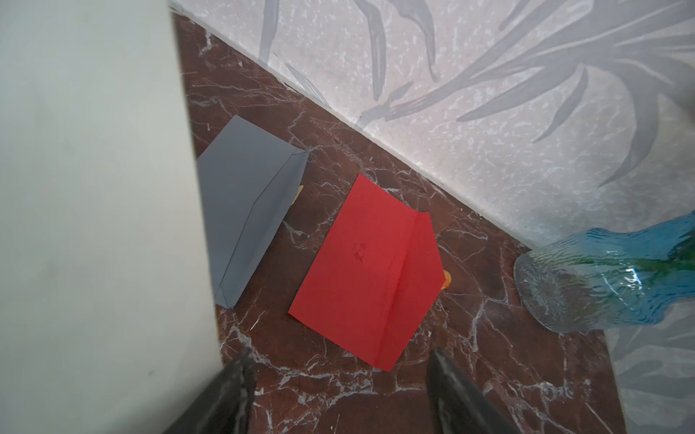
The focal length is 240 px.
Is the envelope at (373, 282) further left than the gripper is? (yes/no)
no

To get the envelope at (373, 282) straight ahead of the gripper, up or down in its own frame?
It's down in the gripper's frame.

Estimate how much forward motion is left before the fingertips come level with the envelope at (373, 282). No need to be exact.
0.18 m more.

